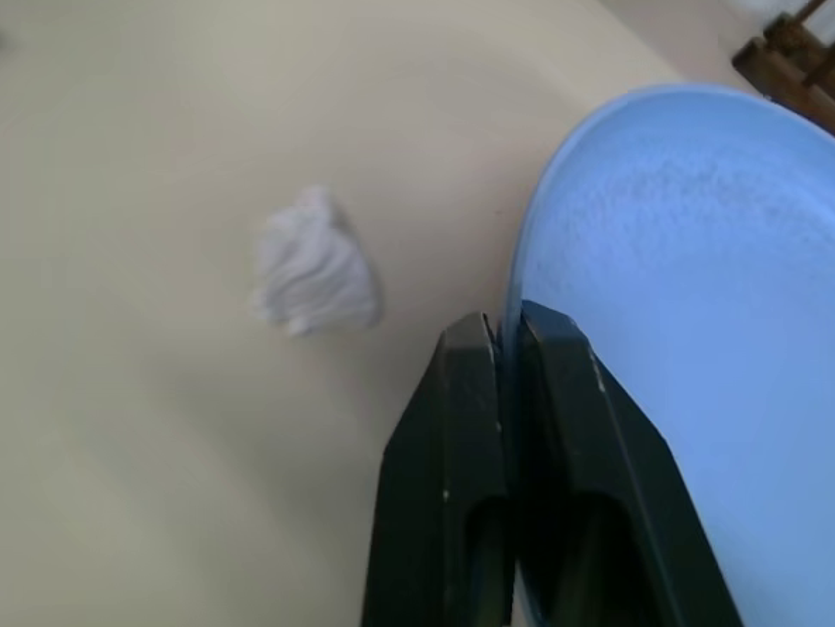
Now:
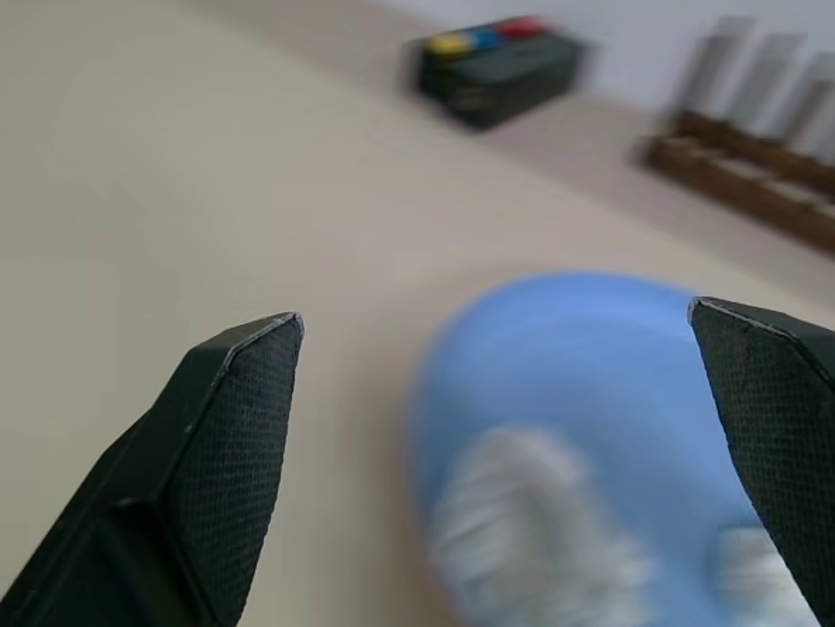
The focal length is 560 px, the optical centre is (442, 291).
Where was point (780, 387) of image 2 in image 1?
on the gripper
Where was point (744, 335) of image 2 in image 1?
on the gripper
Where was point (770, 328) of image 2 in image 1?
on the gripper
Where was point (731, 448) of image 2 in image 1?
on the gripper
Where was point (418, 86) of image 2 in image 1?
out of view
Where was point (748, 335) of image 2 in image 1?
on the gripper
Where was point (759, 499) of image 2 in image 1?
on the gripper
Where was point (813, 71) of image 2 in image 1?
out of view
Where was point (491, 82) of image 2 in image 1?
out of view
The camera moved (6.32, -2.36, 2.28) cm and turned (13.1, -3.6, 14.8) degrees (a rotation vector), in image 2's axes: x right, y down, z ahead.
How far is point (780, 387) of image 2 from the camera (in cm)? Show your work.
In image 1: it moves with the camera, so can't triangulate
Depth ≈ 7.5 cm
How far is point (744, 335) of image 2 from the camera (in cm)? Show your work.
In image 1: it moves with the camera, so can't triangulate
Depth ≈ 8.5 cm
